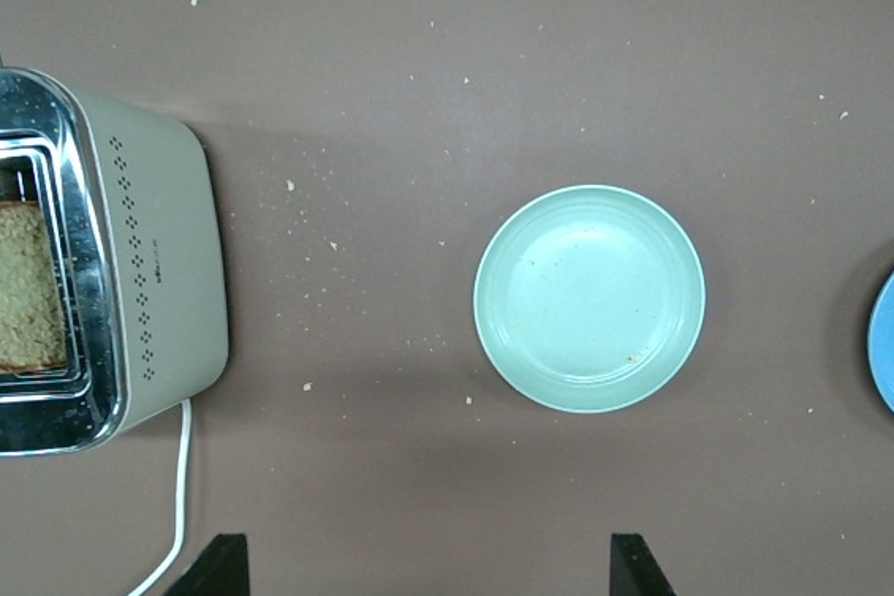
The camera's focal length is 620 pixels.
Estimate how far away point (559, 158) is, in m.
0.533
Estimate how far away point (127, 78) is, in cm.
54.0
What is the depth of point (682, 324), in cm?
53.5
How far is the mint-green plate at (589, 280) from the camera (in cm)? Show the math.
True size ≈ 19.9 cm
Edges: (473, 298), (704, 298)
Size in the image = 704 − 473 = 231 px
Depth = focal length × true size / size in the image = 620 × 19.9 / 231 = 53.4 cm
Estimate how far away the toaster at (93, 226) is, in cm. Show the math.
True size ≈ 23.2 cm
Edges: (93, 92), (93, 445)
Size in the image = 445 − 92 = 353 px
Depth = focal length × true size / size in the image = 620 × 23.2 / 353 = 40.7 cm
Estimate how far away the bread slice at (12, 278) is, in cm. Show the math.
True size ≈ 10.5 cm
Edges: (12, 203), (12, 372)
Size in the image = 372 − 203 = 169 px
Depth = focal length × true size / size in the image = 620 × 10.5 / 169 = 38.5 cm
